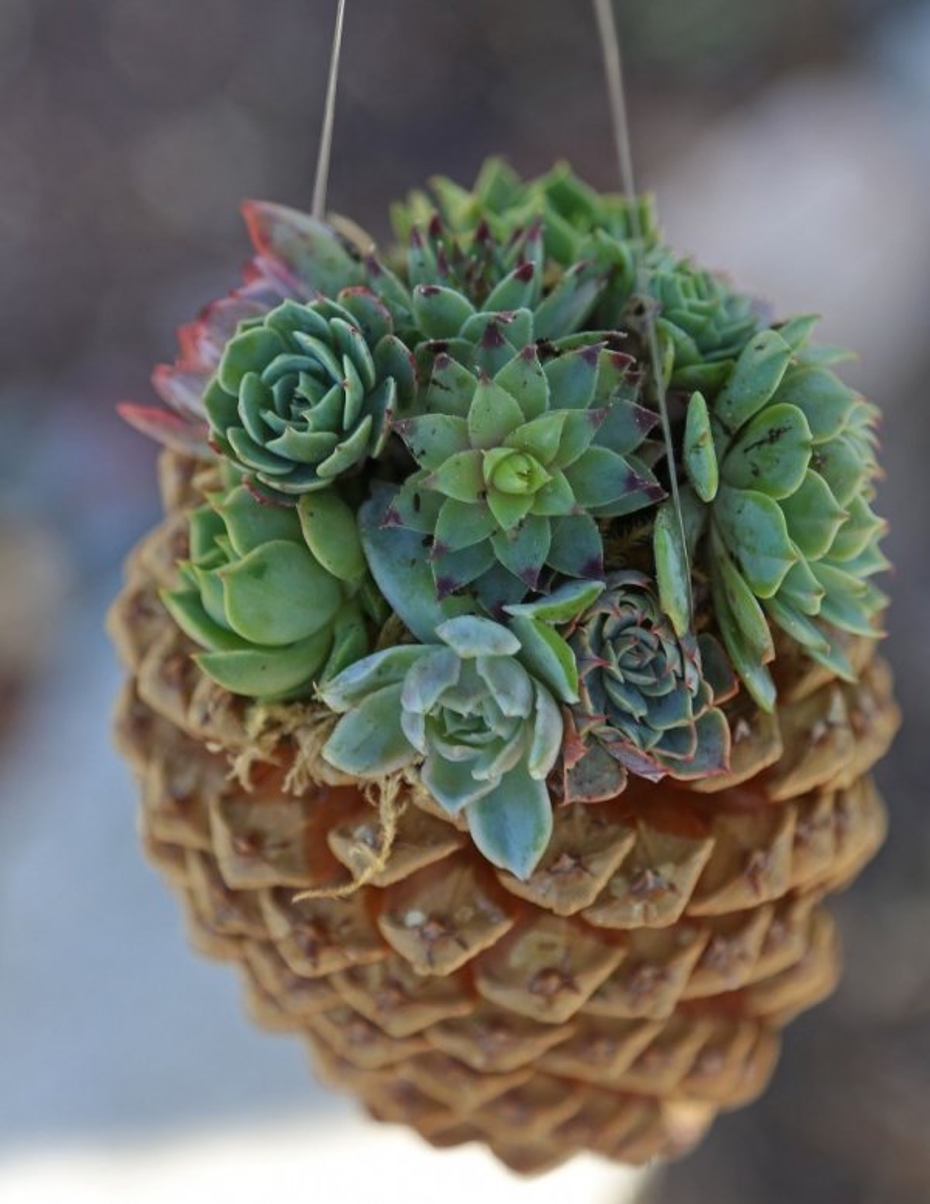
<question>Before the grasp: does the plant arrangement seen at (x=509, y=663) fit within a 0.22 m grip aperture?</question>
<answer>Yes</answer>
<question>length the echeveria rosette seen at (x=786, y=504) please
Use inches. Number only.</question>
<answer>2.3</answer>
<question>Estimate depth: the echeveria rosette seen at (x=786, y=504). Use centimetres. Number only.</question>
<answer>31.1</answer>
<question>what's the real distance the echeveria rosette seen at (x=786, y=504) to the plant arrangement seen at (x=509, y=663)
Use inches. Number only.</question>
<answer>2.0</answer>
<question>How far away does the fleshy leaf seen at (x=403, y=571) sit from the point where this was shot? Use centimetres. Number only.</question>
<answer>31.1</answer>
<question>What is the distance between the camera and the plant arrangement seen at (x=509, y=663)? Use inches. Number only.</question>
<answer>11.8</answer>
